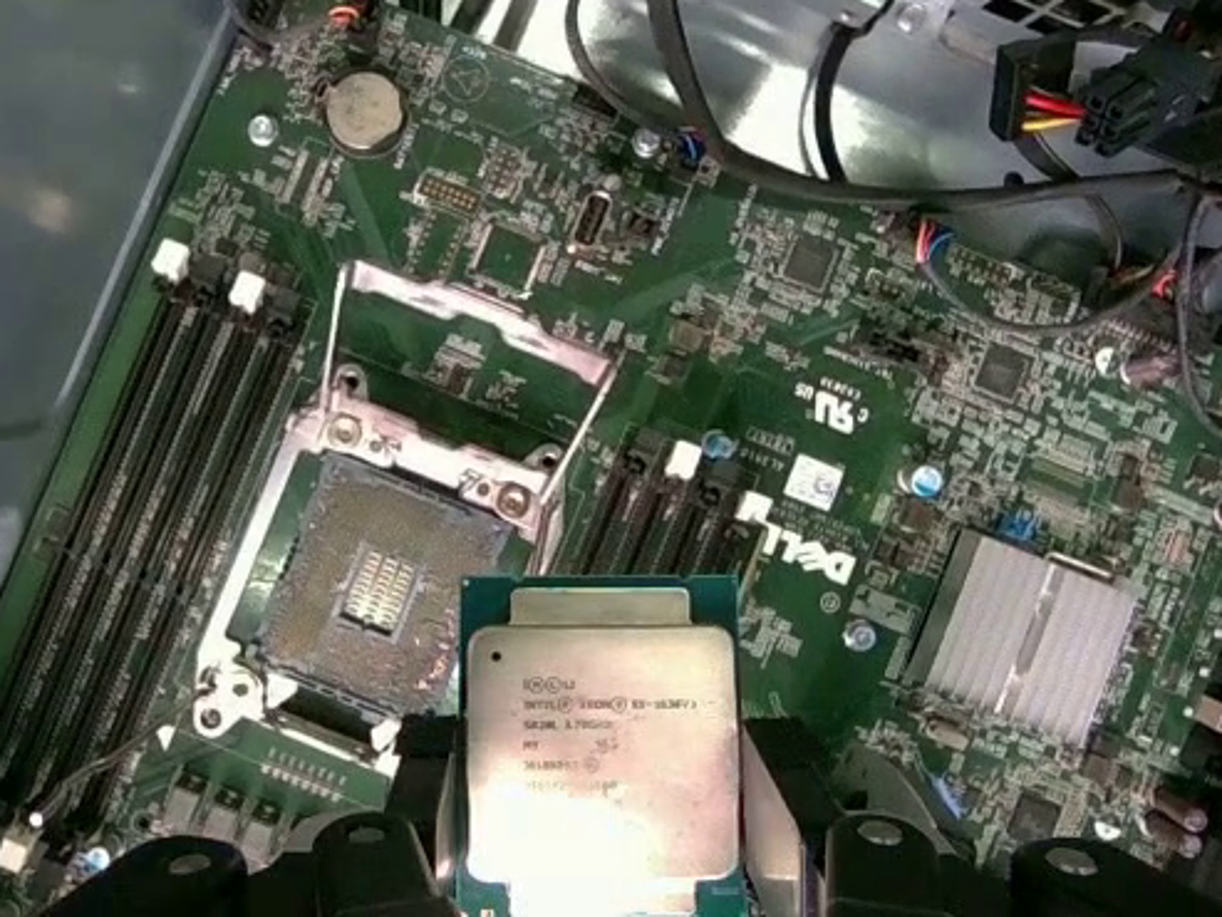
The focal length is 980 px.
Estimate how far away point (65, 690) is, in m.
0.251
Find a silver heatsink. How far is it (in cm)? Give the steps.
Position in the image: (1019, 643)
Edges: (935, 604), (1110, 673)
Span in pixels = sqrt((1110 - 935)**2 + (673 - 604)**2) = 188 px
True span ~ 4.6 cm
Distance = focal length * true span / span in pixels = 980 * 4.6 / 188 = 24.0 cm
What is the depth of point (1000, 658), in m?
0.245
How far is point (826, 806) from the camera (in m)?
0.117
